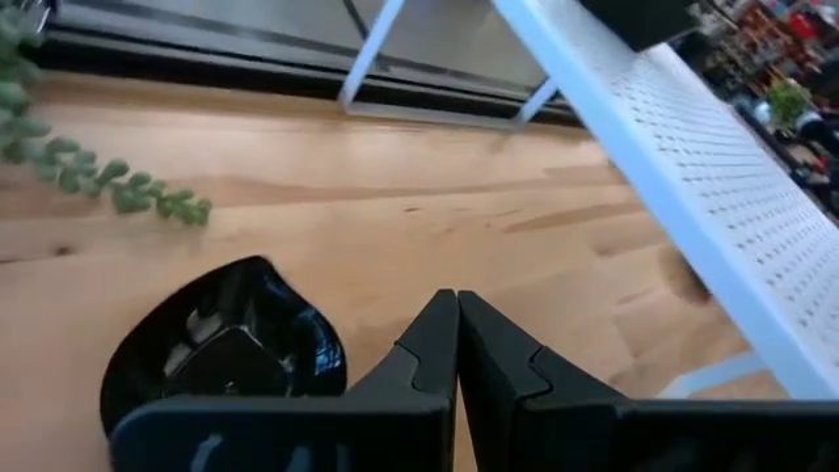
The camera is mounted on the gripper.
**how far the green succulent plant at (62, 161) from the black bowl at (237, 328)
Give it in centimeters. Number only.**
10.3

